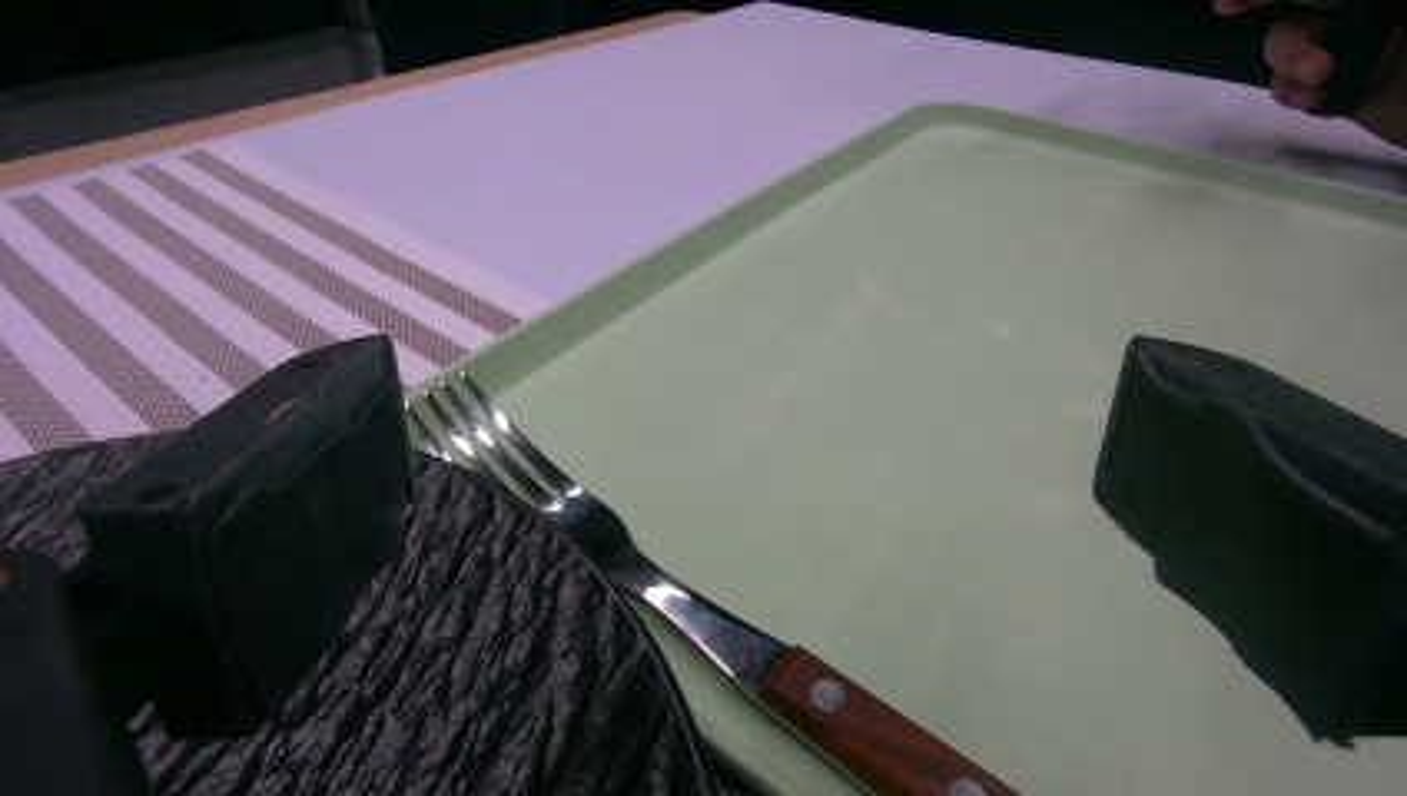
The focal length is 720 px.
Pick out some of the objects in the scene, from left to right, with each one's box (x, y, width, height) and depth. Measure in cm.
striped placemat: [0, 143, 548, 315]; 24.3 cm
black woven round placemat: [0, 438, 717, 355]; 12.6 cm
fork with wooden handle: [408, 371, 607, 425]; 19.1 cm
light green tray: [471, 106, 936, 690]; 20.7 cm

